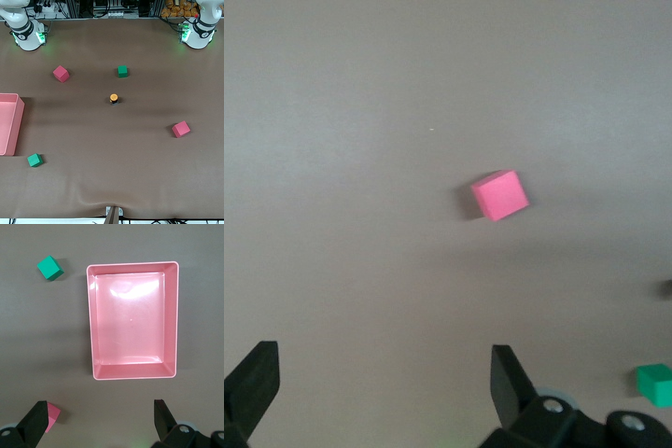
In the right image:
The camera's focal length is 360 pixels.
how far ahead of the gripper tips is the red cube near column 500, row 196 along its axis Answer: 15.5 in
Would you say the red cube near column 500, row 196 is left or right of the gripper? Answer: right
